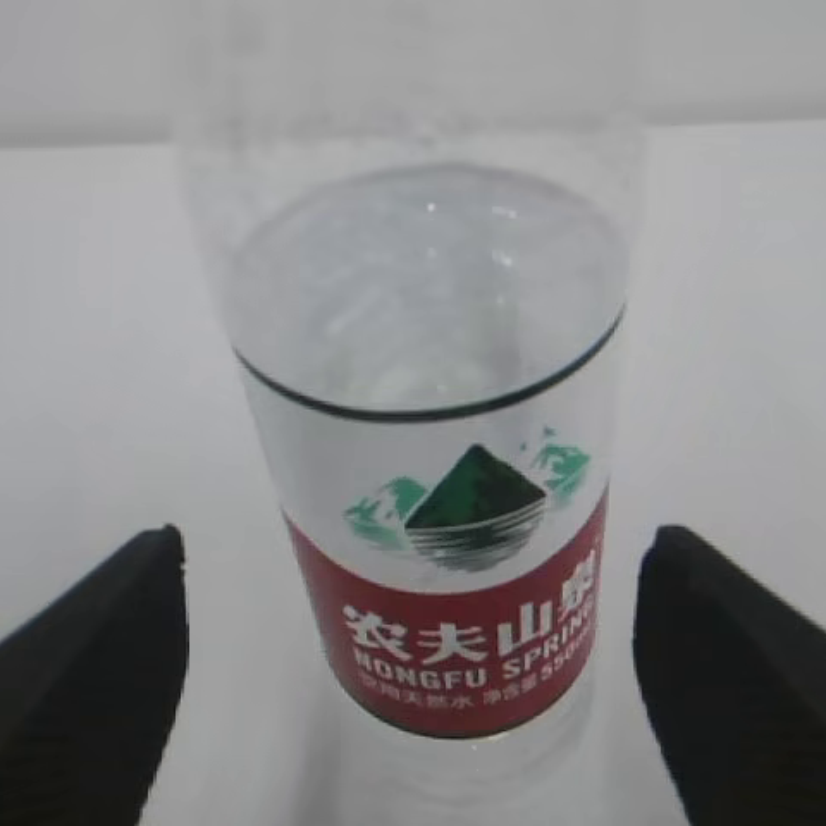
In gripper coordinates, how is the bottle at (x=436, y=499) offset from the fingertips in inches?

right by 0.2, up by 0.4 and forward by 0.0

